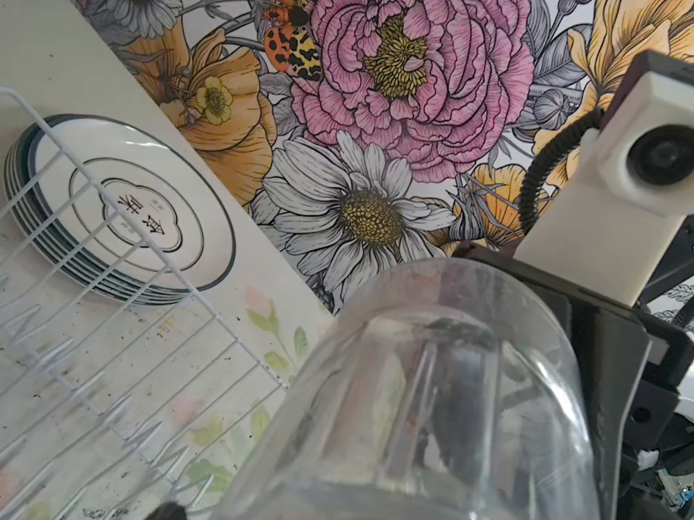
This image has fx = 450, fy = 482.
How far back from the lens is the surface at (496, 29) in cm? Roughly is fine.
60 cm

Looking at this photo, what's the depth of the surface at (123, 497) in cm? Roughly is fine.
37 cm

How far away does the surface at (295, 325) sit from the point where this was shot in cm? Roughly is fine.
65 cm

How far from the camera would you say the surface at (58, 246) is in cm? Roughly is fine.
41 cm

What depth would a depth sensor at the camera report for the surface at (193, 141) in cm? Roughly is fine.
77 cm

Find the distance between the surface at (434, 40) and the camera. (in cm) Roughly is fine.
62 cm

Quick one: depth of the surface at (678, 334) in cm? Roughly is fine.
16 cm

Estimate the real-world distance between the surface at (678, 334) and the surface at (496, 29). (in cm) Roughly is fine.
54 cm

